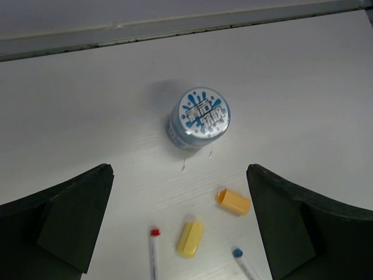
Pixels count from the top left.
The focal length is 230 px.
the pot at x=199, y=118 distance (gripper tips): 109 millimeters
